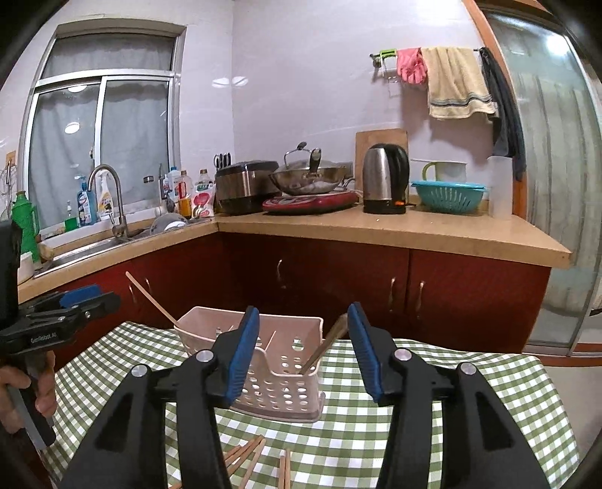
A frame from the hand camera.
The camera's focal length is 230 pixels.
Question: Estimate the distance between the camera and the surface at (444,117). Measure in centimetres.
Answer: 68.8 cm

Question: Are the camera and the surface at (130,362) less than 64 cm apart? Reply YES or NO.
Answer: YES

Question: Estimate the distance between the camera and the surface at (425,86). Measure in centimetres.
Answer: 72.3 cm

Question: The surface at (357,374) vs the surface at (270,129): is the first one farther from the camera? Reply YES or NO.
Answer: NO

Question: Of the two, the surface at (376,113) and the surface at (297,113), which one is farther back?
Answer: the surface at (297,113)

